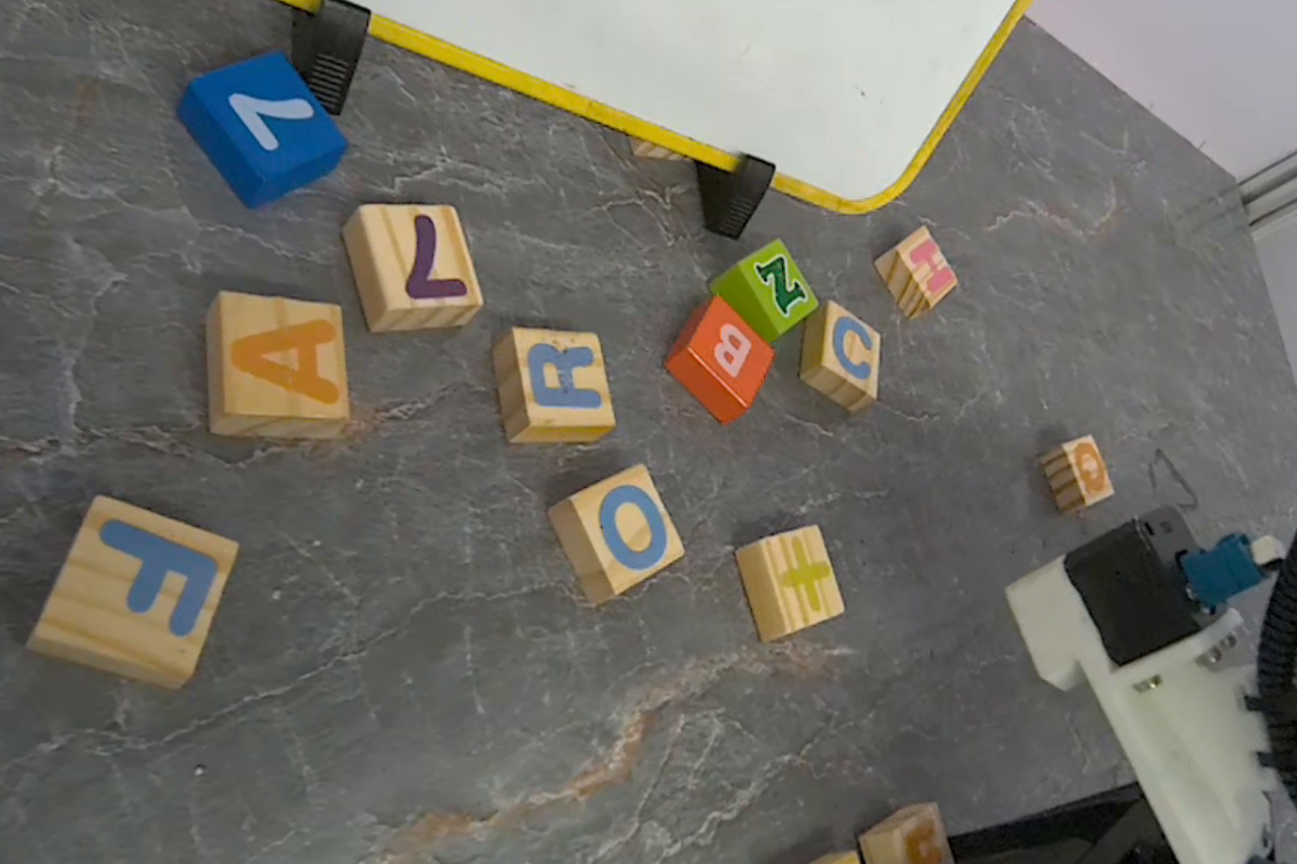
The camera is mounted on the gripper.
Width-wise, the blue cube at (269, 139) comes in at 3.1 cm.
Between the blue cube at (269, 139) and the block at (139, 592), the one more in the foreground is the block.
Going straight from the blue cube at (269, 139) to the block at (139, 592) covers 11.8 cm.
